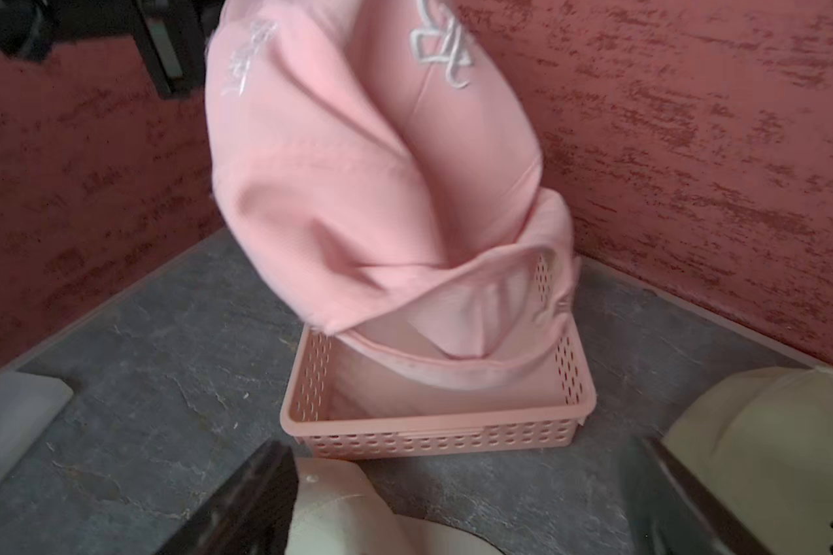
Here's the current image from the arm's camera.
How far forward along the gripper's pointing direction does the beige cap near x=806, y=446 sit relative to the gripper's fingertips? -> 0.150 m
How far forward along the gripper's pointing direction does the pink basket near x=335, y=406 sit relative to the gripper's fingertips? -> 0.252 m
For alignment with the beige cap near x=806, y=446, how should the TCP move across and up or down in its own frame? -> Right: 0.250 m / down: 0.189 m
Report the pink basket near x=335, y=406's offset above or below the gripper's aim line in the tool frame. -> Down: 0.271 m
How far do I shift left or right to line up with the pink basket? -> Left: 0.119 m
